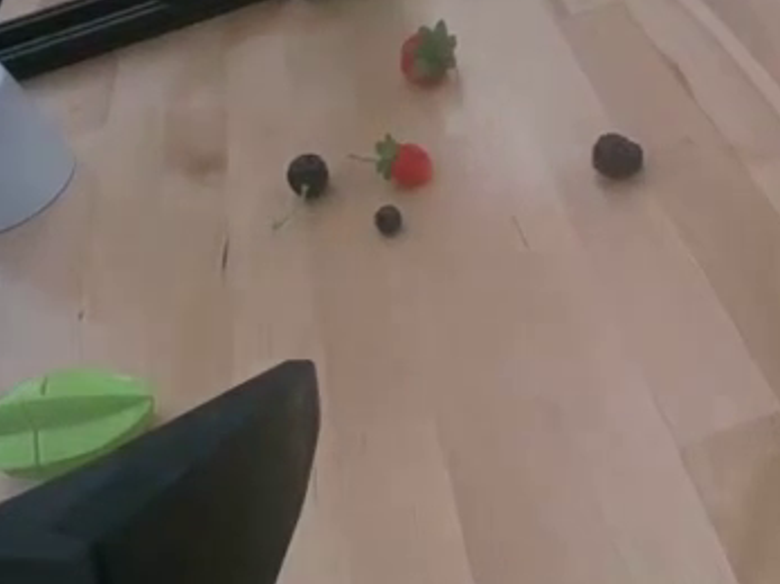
Tearing strips off a print of this image starting at its top, which of the round dark berry seen at (306, 174) or the red strawberry seen at (425, 52) is torn away first?
=> the red strawberry
Suppose the picture is mirrored top-to-bottom. Is the round dark berry seen at (306, 174) then to the left or right of the red strawberry seen at (425, 52)?
=> left
If y grows downward from the top of the photo, does the round dark berry seen at (306, 174) have a bigger y than the red strawberry seen at (425, 52)?
=> yes
Measuring the gap starting at the round dark berry seen at (306, 174) and ending at the gripper, which direction would the ruler point, from the camera's view, right or left?
=> right
